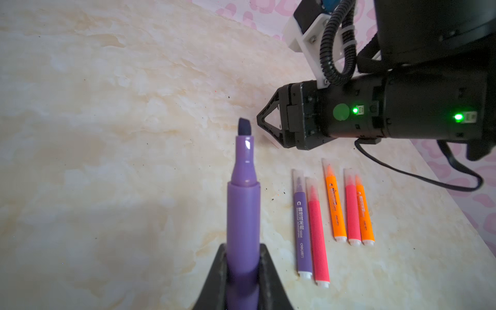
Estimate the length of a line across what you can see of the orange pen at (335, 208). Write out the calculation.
Physical span ≈ 13.6 cm
Edges: (327, 160), (341, 242)
Apparent span = √((341 - 327)² + (242 - 160)²) = 83 px
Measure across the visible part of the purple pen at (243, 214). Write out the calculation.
Physical span ≈ 1.3 cm
Edges: (227, 214), (260, 214)
Apparent span = 260 - 227 = 33 px
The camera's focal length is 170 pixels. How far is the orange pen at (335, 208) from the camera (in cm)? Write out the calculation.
Depth = focal length × physical span / apparent span = 170 × 13.6 / 83 = 27.9 cm
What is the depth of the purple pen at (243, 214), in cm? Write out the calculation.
Depth = focal length × physical span / apparent span = 170 × 1.3 / 33 = 6.7 cm
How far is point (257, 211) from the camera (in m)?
0.07
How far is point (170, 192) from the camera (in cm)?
18.7
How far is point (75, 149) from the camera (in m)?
0.17
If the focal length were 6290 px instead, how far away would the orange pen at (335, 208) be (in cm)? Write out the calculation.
Depth = focal length × physical span / apparent span = 6290 × 13.6 / 83 = 1030.7 cm
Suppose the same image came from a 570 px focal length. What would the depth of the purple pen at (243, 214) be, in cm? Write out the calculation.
Depth = focal length × physical span / apparent span = 570 × 1.3 / 33 = 22.5 cm
